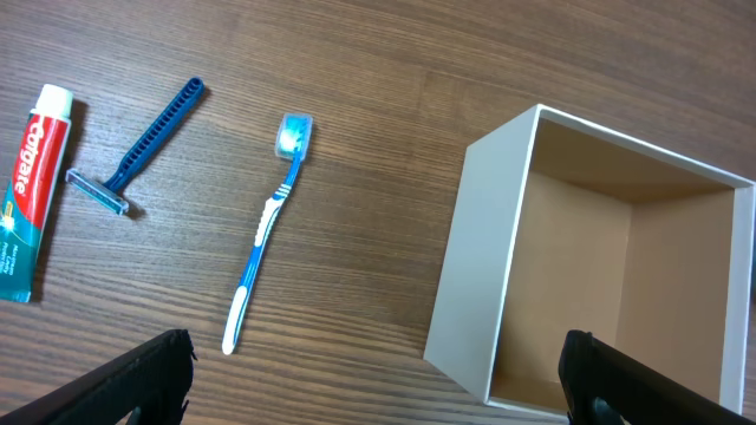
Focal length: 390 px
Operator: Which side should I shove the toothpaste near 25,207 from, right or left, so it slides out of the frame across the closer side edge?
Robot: Right.
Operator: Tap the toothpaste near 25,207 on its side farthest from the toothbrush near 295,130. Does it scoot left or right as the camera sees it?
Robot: Right.
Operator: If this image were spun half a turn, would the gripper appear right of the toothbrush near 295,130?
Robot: No.
